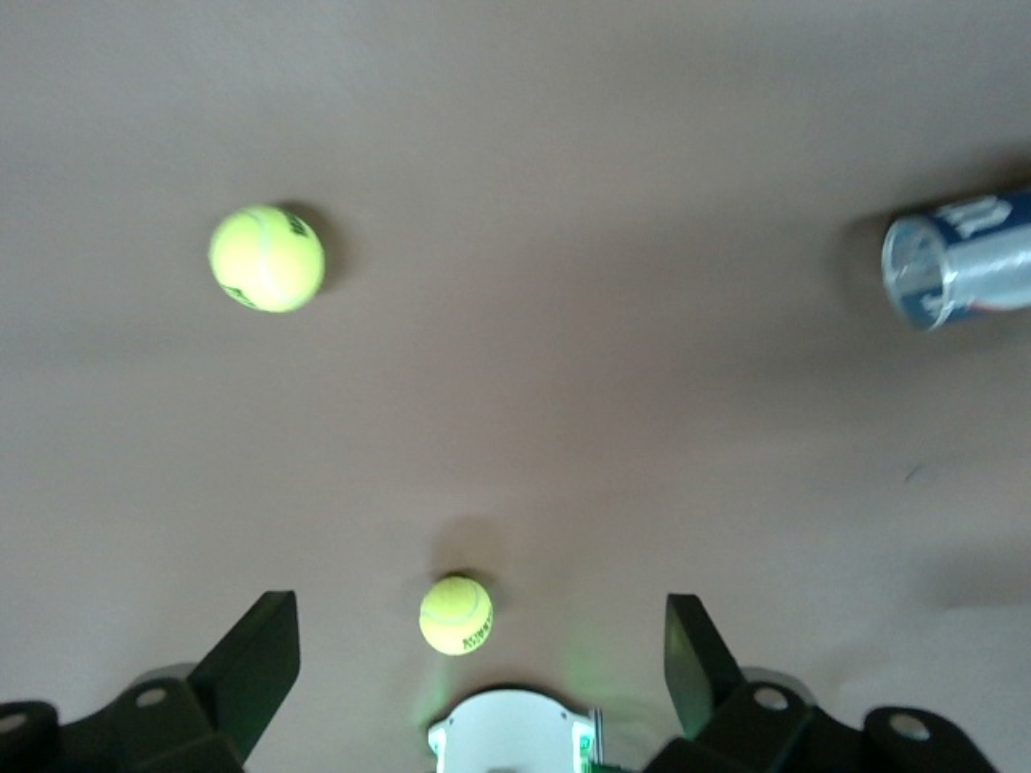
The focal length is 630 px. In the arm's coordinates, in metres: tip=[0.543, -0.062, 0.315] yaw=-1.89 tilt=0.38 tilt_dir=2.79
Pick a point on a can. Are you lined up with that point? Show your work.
Can: pixel (964, 258)
Going straight down, the gripper lands at: (508, 276)
Offset right in the picture ≈ 0.286 m
Offset up in the picture ≈ 0.023 m
Picture right, in the arm's axes = (cos(yaw), sin(yaw)) = (cos(-1.89), sin(-1.89)) = (-0.314, -0.949)
Picture up, in the arm's axes = (-sin(yaw), cos(yaw)) = (0.949, -0.314)
Move = offset right × picture right + offset up × picture up = 0.286 × (-0.314, -0.949) + 0.023 × (0.949, -0.314) = (-0.068, -0.279) m
Goal = tip + move = (0.543, -0.062) + (-0.068, -0.279) = (0.475, -0.341) m
Distance to move = √((-0.068)² + (-0.279)²) = 0.287 m
Lined up (within 0.02 m)? 0.287 ≥ 0.02, so no
